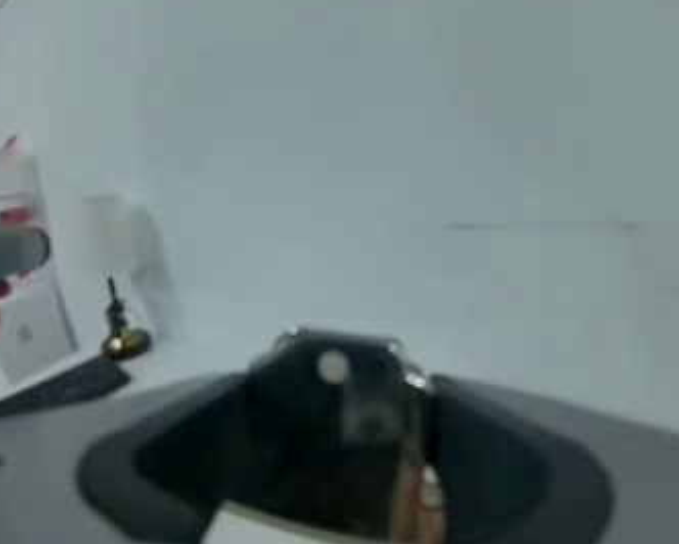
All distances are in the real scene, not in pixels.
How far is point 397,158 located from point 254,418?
0.439m

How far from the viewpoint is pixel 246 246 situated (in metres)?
0.589

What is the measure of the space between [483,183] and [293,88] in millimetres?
350

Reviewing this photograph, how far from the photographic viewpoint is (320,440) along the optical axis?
9.1cm

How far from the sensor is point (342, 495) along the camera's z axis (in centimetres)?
9.2

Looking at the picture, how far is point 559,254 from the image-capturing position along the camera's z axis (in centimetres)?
42.4

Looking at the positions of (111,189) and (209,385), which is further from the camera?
(111,189)

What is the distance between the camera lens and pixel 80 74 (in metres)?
0.610

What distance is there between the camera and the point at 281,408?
93 millimetres

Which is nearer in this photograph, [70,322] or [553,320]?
[553,320]

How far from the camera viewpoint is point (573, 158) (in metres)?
0.374

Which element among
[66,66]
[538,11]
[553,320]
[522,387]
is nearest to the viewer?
[538,11]

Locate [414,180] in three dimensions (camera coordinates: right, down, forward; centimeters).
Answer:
(11.7, -14.0, 45.8)

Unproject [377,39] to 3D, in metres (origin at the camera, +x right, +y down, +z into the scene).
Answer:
(0.061, -0.362, 0.401)

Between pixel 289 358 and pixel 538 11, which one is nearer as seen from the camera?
pixel 289 358

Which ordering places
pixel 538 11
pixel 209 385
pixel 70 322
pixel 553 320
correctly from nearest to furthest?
1. pixel 209 385
2. pixel 538 11
3. pixel 553 320
4. pixel 70 322

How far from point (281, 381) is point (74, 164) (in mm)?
1035

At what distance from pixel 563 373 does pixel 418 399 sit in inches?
22.07

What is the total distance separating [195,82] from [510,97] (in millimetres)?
578

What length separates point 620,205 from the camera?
1.214 ft

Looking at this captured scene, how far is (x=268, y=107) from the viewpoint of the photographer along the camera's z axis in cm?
48.7

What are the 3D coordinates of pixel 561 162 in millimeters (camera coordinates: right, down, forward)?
(331, -153, 382)

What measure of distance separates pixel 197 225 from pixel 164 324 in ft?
1.016
